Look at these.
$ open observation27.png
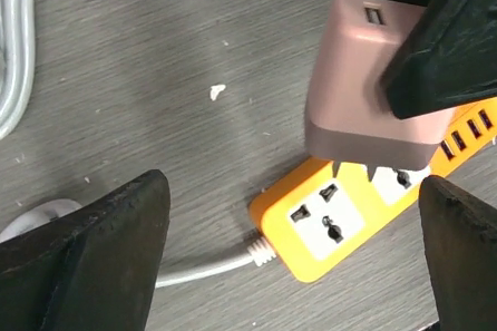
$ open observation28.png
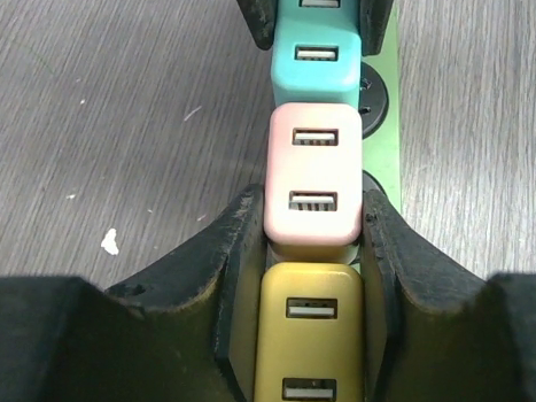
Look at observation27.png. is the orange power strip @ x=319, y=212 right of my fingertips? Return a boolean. True
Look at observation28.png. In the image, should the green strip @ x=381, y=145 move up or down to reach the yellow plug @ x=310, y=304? Down
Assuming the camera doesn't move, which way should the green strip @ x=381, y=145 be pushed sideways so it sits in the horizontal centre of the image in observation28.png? Left
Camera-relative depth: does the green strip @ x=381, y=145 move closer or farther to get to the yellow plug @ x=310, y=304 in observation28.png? Closer
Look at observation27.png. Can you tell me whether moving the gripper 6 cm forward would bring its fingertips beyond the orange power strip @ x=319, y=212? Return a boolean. True
